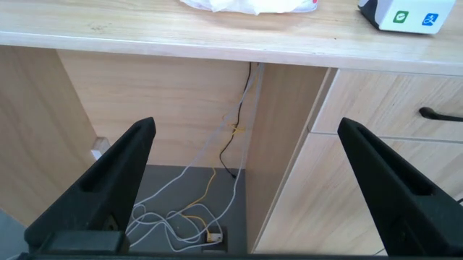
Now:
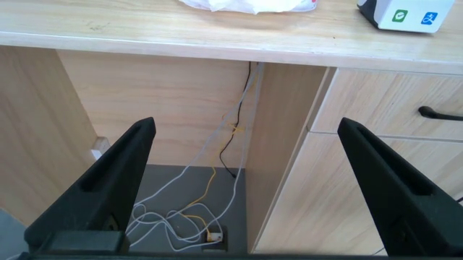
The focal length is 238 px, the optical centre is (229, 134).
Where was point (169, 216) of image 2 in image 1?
[169, 216]
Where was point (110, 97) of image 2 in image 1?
[110, 98]
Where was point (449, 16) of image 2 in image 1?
[450, 17]
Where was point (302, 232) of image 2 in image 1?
[302, 232]
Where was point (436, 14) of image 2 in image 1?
[437, 15]
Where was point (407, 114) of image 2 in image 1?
[408, 115]
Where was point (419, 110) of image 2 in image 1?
[419, 111]
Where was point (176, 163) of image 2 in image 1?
[176, 163]
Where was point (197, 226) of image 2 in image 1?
[197, 227]
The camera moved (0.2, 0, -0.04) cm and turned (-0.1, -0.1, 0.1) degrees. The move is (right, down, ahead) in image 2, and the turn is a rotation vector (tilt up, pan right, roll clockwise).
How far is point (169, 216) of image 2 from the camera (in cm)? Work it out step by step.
In image 1: (169, 216)
Lens distortion: small
With the camera's turn undone = (169, 216) rotated by (0.1, 0.1, -0.1) degrees = (170, 216)
Parallax in x = 170 - 169 = 1 px, too small to triangulate
Depth ≈ 115.4 cm
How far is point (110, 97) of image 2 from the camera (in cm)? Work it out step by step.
In image 1: (110, 98)
Lens distortion: small
With the camera's turn undone = (110, 98) rotated by (0.1, 0.1, -0.1) degrees = (110, 98)
Parallax in y = 98 - 97 = 1 px, too small to triangulate
Depth ≈ 101.2 cm
